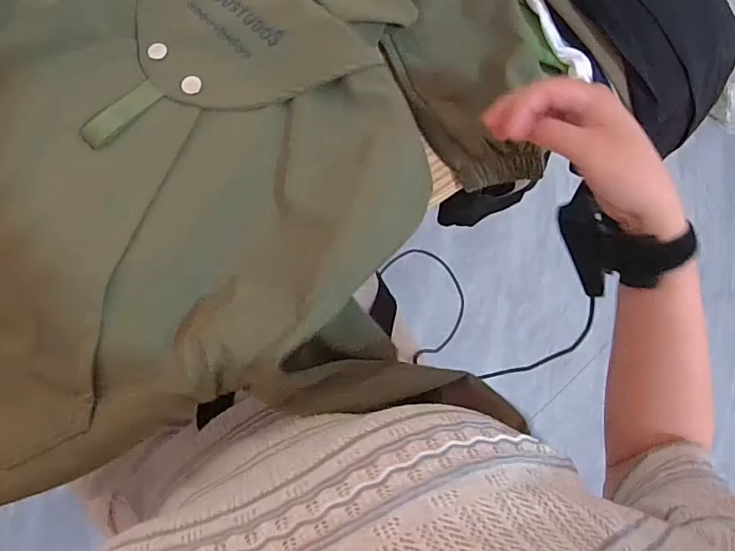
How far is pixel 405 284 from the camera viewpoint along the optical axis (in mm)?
1168

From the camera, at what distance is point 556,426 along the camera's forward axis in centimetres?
121.0

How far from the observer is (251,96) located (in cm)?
36.0

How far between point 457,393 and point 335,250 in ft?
0.474

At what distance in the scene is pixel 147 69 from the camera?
0.350m

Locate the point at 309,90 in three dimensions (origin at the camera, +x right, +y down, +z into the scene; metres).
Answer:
(-0.038, -0.131, 0.361)

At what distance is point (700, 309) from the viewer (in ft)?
1.057

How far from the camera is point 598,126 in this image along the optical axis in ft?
0.986

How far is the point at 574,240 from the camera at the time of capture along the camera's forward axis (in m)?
0.364

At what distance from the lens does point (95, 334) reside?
12.39 inches

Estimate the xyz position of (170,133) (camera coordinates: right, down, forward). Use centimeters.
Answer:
(-13.8, -10.3, 35.1)

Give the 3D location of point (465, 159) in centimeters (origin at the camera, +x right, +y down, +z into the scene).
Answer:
(7.6, -8.6, 39.3)

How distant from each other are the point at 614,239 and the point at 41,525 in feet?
3.487

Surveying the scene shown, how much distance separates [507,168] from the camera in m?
0.396
